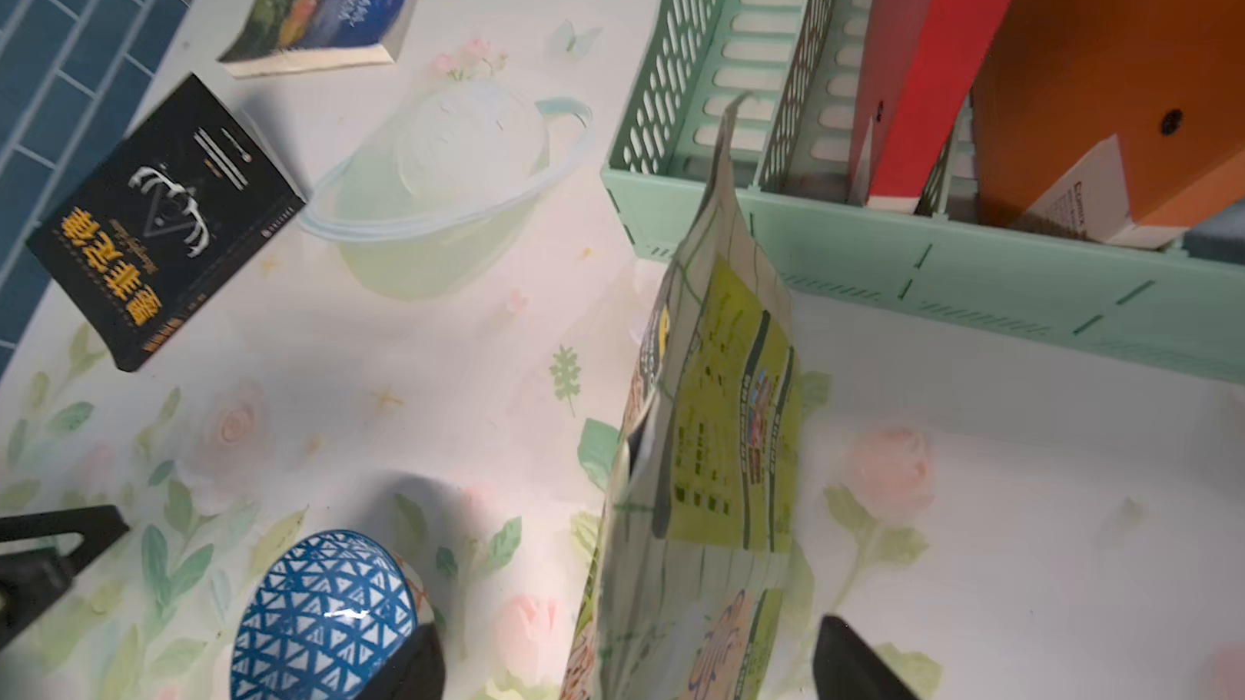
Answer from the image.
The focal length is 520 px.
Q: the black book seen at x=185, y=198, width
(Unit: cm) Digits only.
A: 21.5
